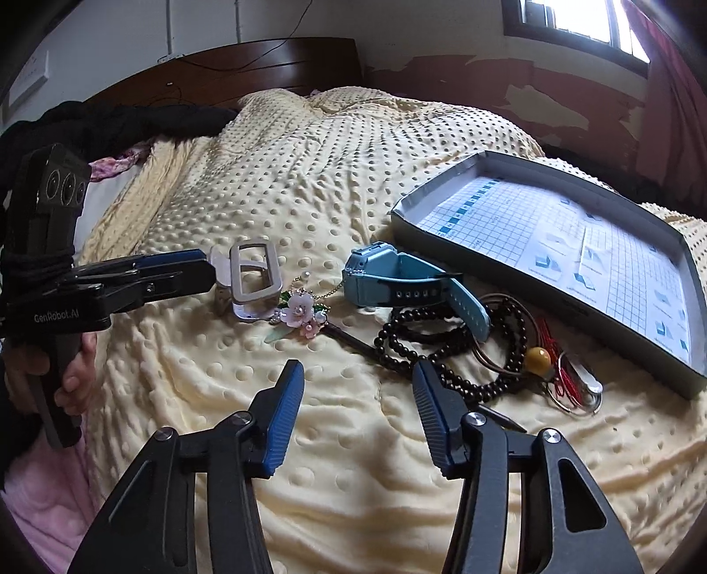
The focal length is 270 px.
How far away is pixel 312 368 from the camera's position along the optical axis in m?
0.152

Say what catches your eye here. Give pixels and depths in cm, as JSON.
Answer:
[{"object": "flower hairpin", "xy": [303, 311], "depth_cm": 17.6}, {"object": "watch", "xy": [397, 287], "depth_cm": 17.4}, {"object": "bed", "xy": [353, 176], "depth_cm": 30.7}, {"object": "tray", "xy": [552, 238], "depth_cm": 22.4}]

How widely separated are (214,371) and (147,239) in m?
0.259

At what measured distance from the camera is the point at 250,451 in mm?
67

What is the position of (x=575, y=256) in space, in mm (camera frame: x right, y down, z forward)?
(219, -42, 202)

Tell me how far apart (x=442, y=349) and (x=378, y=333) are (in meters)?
0.043

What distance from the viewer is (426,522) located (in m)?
0.081

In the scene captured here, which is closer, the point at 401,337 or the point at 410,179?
the point at 401,337

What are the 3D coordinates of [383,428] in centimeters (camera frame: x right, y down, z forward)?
(1.4, 6.4, 12.3)

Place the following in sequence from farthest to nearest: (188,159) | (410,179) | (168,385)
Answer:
(188,159) → (410,179) → (168,385)

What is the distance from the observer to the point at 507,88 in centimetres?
75.7

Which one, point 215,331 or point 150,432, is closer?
point 150,432

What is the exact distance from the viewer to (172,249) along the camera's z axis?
0.242m

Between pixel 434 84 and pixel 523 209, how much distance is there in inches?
48.00

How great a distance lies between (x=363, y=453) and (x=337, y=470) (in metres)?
0.014

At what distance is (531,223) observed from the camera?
24.4 cm

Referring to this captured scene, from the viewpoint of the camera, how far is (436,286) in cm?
17.2

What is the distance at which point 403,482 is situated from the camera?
0.329ft
